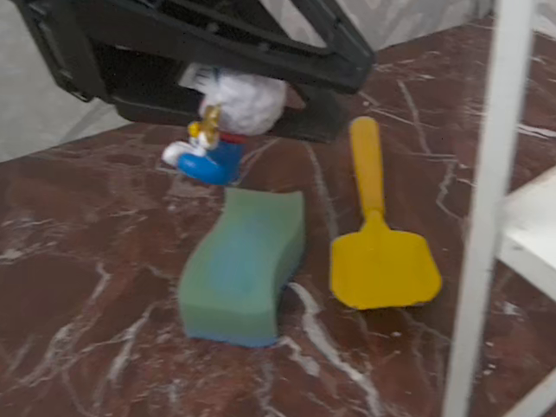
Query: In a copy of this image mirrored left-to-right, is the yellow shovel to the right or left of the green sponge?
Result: Left.
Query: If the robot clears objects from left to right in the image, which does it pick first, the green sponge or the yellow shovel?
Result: The green sponge.
